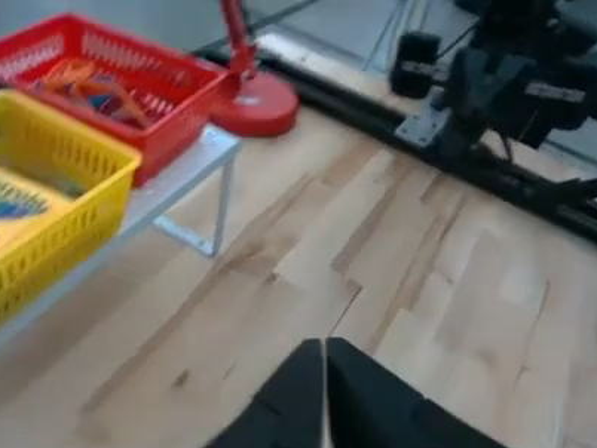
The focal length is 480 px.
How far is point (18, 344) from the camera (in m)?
0.40
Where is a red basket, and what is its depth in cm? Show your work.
Location: (170, 80)
Edge pixels: (33, 26), (195, 138)
Span in pixels = √((195 - 33)² + (138 - 26)²) = 197 px
True span ≈ 15.3 cm
Depth = focal length · true span / span in pixels = 480 · 15.3 / 197 = 37.3 cm
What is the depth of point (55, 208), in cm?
26.6
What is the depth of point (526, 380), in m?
0.47
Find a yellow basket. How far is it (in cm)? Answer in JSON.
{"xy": [5, 131], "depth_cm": 31.0}
